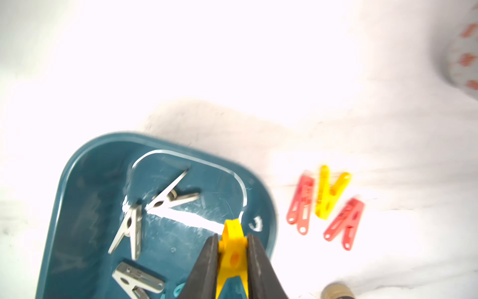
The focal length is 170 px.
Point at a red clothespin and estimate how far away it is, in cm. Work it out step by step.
Position in the image: (301, 204)
Endpoints: (297, 224), (305, 172)
Span in the image = sqrt((305 - 297)^2 + (224 - 172)^2) = 53 px
Physical span ≈ 5.7 cm
Depth = focal length * physical span / span in the image = 170 * 5.7 / 53 = 18.3 cm
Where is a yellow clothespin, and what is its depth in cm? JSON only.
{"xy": [329, 195], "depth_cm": 18.4}
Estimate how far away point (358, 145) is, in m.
0.191
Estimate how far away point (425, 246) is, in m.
0.206
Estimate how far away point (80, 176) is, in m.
0.134
